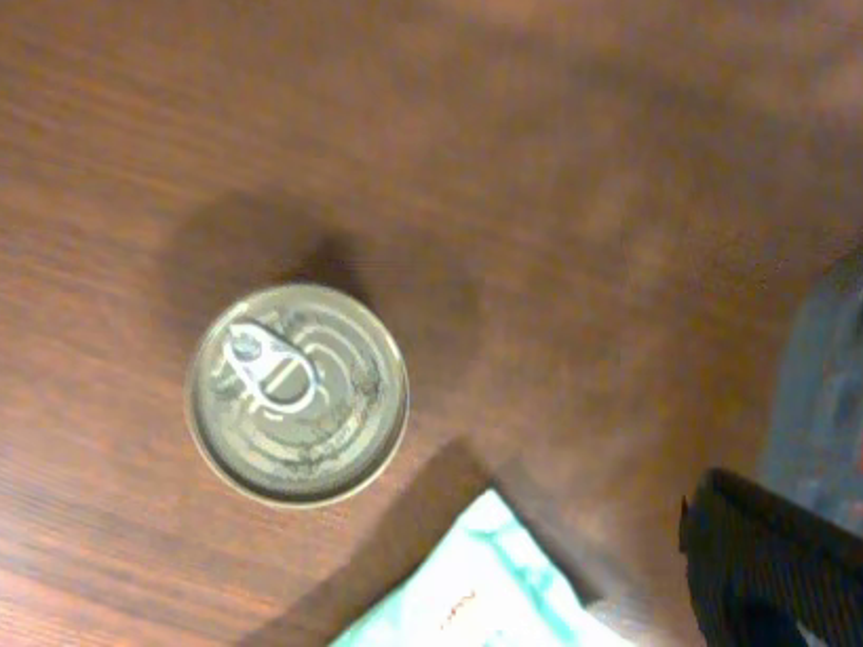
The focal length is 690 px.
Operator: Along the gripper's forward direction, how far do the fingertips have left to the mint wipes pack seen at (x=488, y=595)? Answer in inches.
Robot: 3.8
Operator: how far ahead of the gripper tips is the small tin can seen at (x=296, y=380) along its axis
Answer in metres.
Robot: 0.125
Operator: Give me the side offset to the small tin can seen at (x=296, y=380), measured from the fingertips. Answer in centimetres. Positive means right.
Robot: -1.8
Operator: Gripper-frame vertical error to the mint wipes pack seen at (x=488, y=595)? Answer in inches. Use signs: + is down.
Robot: 5.5
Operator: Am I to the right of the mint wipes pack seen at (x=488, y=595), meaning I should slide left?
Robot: nope
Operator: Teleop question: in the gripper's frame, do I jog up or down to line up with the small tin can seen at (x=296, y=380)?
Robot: down
